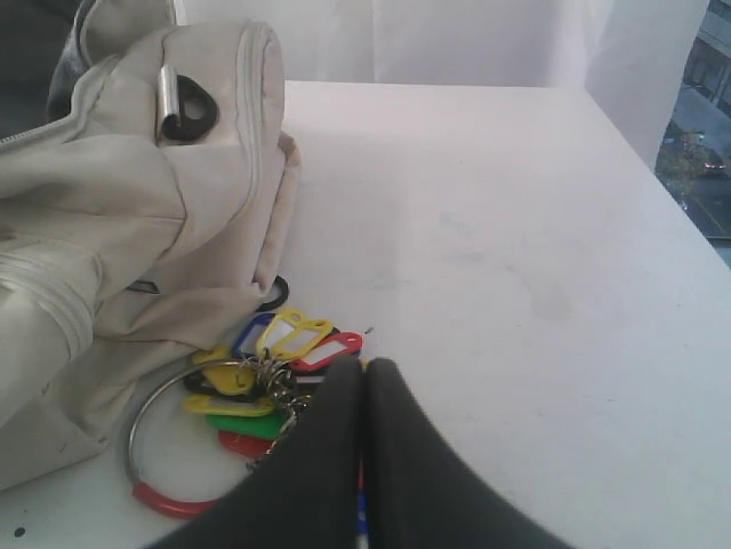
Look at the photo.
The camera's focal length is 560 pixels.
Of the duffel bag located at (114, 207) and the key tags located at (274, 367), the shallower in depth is the duffel bag.
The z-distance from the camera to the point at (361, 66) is 76.1 cm.
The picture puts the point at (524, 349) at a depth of 34.9 cm.
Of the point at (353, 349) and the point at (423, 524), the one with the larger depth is the point at (353, 349).
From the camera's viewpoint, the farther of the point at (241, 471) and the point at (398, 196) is the point at (398, 196).
